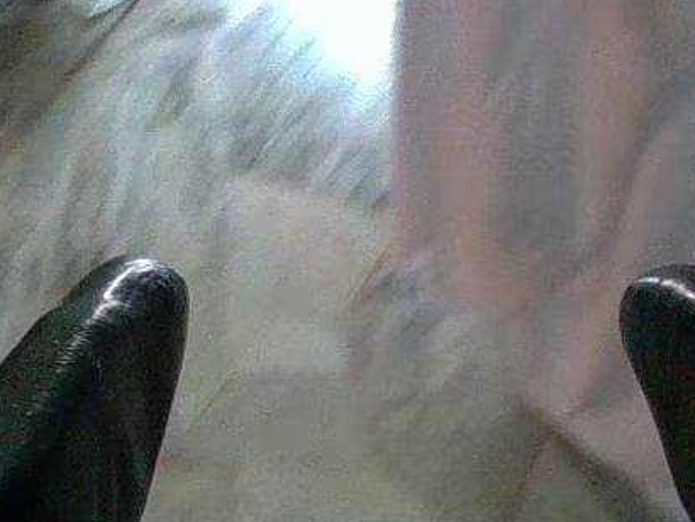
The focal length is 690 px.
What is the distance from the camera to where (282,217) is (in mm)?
1020

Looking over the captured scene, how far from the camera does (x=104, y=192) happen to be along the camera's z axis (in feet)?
3.805

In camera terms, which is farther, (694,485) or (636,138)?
(636,138)

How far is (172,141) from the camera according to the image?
119.9 centimetres

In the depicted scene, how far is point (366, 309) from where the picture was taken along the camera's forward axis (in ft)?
2.937

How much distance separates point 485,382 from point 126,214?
0.637 meters

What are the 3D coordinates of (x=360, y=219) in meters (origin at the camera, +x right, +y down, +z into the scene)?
(0.017, -0.060, 0.982)

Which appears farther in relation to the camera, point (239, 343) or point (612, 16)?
point (239, 343)

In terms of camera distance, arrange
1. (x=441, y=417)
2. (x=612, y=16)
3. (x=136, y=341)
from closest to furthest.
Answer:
(x=136, y=341) < (x=612, y=16) < (x=441, y=417)

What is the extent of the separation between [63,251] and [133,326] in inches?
43.33

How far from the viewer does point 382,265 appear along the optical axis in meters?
0.927

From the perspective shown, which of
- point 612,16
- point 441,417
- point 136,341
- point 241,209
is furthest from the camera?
point 241,209

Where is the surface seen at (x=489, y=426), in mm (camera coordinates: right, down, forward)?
(162, 189, 787)

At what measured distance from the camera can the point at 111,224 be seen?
1108 millimetres

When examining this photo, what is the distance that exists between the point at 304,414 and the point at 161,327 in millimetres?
771

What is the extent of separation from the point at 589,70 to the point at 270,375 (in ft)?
2.017

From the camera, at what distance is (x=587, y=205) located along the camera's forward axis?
44.7 centimetres

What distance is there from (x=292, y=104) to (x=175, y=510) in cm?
67.9

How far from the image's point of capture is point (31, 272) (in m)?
1.085

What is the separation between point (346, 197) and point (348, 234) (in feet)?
0.232

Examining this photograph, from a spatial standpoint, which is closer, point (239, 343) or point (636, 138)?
point (636, 138)

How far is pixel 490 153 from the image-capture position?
467 millimetres

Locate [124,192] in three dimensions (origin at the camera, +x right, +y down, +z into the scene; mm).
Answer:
(-369, -114, 1147)
